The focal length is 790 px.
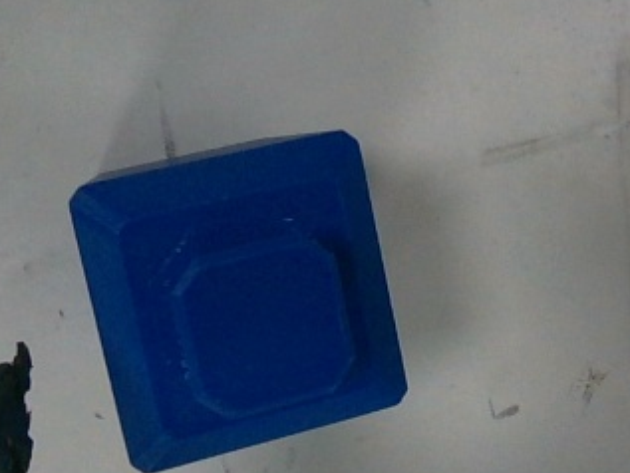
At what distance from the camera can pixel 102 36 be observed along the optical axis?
0.18 meters

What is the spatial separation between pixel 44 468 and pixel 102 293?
0.287ft

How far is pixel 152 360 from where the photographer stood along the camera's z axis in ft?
0.36

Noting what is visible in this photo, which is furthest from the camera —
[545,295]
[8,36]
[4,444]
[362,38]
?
[545,295]

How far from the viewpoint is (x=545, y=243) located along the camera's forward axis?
211mm

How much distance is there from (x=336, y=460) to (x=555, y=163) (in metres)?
0.09

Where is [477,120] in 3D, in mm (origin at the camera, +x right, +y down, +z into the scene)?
(41, -30, 203)

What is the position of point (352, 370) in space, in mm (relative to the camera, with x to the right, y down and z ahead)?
(5, 19, 115)

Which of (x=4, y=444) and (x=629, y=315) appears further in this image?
(x=629, y=315)

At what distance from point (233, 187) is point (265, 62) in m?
0.08

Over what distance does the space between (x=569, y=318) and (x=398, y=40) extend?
86mm

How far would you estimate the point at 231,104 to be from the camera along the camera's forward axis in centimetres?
18.6

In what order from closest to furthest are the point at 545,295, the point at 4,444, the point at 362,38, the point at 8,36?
the point at 4,444 → the point at 8,36 → the point at 362,38 → the point at 545,295

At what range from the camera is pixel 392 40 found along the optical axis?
0.638ft

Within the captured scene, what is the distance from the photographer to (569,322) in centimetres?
21.5

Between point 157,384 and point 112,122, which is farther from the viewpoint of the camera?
point 112,122

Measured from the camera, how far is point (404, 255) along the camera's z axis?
202mm

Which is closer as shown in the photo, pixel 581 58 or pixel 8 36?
pixel 8 36

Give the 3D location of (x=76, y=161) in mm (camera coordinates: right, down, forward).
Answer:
(-55, -17, 178)

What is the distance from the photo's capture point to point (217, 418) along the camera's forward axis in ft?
0.38

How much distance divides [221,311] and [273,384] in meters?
0.01

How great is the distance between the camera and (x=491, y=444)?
0.21 metres
